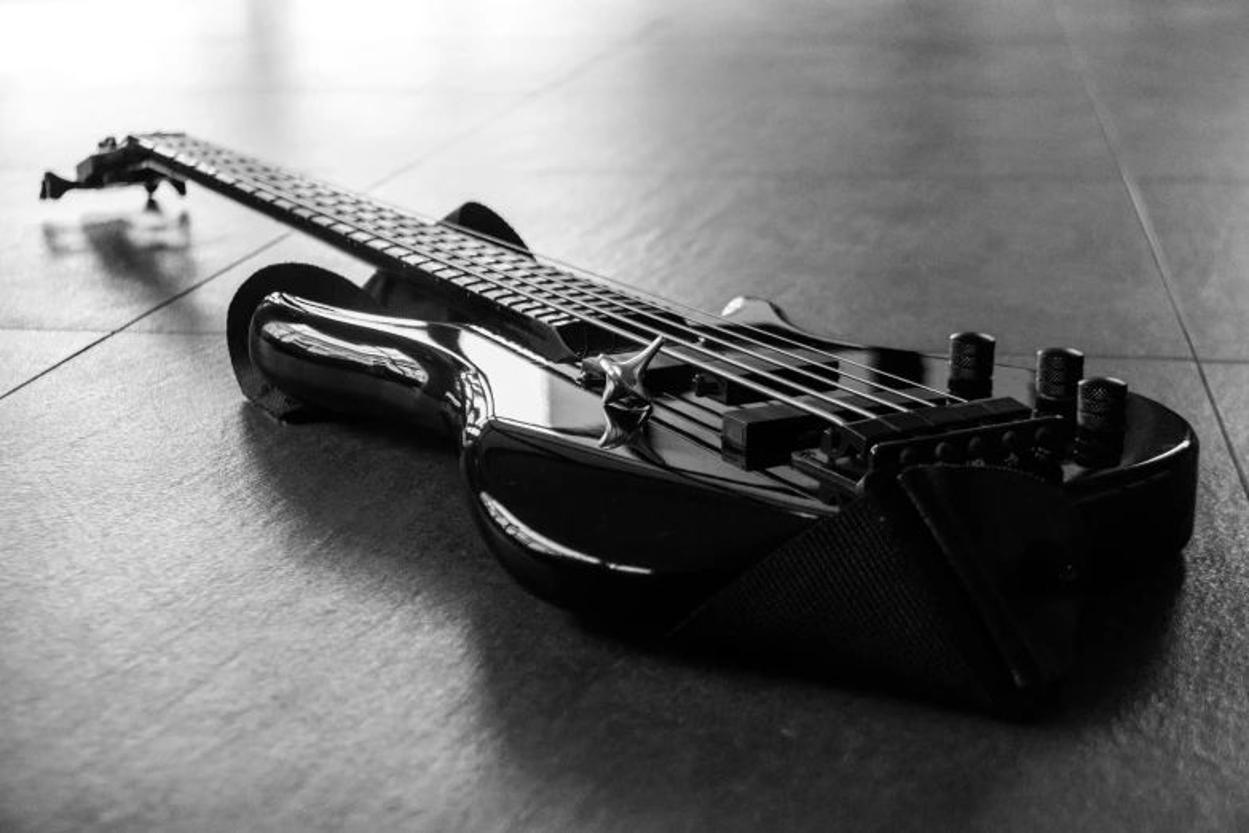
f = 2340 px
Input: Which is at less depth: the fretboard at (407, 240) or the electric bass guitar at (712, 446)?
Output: the electric bass guitar
